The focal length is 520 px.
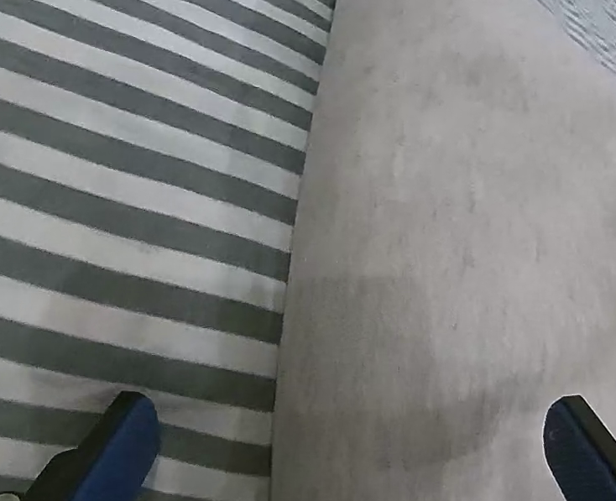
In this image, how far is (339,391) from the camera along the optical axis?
0.111m

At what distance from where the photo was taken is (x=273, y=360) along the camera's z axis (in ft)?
0.416

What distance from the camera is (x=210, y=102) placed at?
0.141m

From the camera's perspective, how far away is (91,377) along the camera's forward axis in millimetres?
101

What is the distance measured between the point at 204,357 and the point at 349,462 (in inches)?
1.61

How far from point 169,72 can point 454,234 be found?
89 mm

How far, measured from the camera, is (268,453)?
0.390 ft

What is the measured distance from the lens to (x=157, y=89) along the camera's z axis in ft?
0.432

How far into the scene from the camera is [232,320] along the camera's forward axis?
0.406 feet

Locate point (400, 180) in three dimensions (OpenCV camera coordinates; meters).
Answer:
(0.023, -0.018, 0.128)

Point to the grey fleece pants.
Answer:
(473, 206)

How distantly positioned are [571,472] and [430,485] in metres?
0.032

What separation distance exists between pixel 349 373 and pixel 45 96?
3.89 inches

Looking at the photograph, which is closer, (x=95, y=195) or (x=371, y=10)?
(x=95, y=195)

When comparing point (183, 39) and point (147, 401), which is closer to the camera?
point (147, 401)

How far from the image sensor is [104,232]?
11.1 centimetres

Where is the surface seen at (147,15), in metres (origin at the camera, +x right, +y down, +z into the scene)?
(-0.049, -0.069, 0.137)
